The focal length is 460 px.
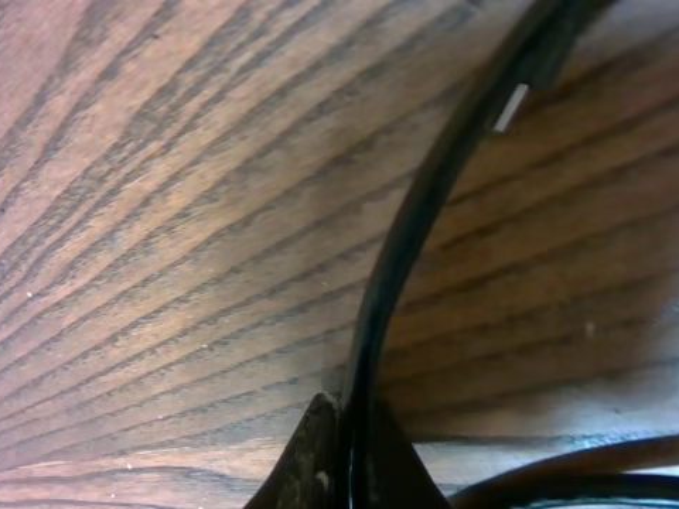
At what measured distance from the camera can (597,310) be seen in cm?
7.3

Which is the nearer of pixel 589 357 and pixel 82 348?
pixel 589 357

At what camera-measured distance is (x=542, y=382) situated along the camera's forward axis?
81 mm

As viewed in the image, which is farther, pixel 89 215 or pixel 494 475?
pixel 89 215

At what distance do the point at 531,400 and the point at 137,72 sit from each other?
10.0 cm

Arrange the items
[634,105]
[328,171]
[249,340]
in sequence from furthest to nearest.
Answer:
1. [249,340]
2. [328,171]
3. [634,105]

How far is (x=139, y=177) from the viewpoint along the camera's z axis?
0.337 ft

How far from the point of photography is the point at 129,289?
0.12 m

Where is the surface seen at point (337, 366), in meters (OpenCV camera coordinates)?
(0.000, 0.024, 0.098)

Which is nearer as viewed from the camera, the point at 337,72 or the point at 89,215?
the point at 337,72

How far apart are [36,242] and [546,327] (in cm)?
12.5

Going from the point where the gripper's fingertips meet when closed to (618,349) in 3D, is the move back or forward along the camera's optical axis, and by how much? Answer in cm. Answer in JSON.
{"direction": "back", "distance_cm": 2.1}

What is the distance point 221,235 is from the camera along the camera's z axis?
9.9 cm

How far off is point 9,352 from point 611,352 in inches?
6.49

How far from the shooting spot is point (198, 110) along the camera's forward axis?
0.299ft

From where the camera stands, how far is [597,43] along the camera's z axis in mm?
62

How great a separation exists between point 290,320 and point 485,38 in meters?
0.07

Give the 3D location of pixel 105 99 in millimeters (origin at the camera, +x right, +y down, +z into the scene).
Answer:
(-50, -33, 100)

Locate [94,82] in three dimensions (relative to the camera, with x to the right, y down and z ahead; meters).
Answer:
(-0.052, -0.037, 0.099)

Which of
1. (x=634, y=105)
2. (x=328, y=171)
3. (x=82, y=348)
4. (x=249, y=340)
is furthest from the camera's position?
(x=82, y=348)

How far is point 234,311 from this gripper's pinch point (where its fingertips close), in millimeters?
37

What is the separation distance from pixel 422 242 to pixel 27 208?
0.338ft

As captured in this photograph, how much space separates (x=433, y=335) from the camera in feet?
0.28

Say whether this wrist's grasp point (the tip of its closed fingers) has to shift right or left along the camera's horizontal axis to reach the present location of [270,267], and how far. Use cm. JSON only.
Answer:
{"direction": "left", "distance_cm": 1.9}

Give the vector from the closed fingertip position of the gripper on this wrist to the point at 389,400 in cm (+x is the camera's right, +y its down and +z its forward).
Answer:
(0.6, -0.4, 0.0)

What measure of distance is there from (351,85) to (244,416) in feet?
0.27

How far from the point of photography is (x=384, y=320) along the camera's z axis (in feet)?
0.29
